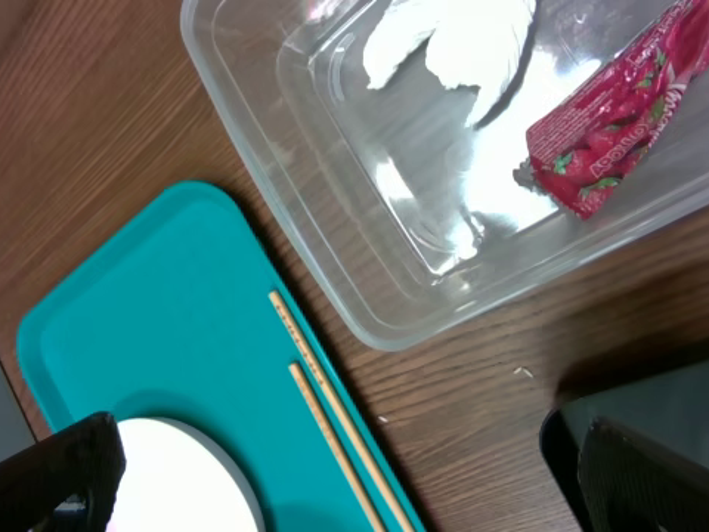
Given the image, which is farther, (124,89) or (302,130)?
(124,89)

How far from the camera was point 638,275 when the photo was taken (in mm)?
253

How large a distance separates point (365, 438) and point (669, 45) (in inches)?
10.81

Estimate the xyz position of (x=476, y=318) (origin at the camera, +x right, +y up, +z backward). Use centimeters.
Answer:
(7.4, -3.2, -29.0)

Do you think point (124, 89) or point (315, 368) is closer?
point (315, 368)

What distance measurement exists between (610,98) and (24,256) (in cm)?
49.0

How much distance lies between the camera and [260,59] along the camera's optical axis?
286mm

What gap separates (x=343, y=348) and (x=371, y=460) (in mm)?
78

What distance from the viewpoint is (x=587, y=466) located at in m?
0.093

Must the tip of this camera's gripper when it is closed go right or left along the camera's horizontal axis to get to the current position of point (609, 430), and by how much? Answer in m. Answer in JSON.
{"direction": "right", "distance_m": 0.047}

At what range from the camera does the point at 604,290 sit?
261mm

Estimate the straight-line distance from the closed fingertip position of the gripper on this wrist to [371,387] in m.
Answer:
0.236

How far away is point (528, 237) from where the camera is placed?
270 millimetres

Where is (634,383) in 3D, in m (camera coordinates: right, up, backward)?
(0.150, -0.063, -0.258)

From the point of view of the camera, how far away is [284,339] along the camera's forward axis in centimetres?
34.4

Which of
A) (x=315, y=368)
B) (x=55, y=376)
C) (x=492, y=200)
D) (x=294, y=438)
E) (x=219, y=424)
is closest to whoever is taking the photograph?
(x=492, y=200)

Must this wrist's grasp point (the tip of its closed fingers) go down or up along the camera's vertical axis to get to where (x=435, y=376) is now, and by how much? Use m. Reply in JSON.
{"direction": "down", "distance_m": 0.036}

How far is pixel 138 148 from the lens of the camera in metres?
0.370

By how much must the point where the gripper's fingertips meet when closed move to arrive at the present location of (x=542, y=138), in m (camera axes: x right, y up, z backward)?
(0.091, 0.095, -0.132)

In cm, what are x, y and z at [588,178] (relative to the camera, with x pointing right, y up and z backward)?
(10.0, 3.7, -20.4)

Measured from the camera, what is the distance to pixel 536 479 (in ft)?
0.960

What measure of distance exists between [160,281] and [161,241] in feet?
0.107

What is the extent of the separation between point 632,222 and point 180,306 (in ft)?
1.029

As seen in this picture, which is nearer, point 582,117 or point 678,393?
point 582,117

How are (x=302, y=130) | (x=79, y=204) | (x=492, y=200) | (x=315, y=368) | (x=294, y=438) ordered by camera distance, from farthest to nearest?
1. (x=79, y=204)
2. (x=294, y=438)
3. (x=315, y=368)
4. (x=302, y=130)
5. (x=492, y=200)

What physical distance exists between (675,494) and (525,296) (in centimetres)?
21.7

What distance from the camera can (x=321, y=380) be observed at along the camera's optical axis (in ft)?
1.084
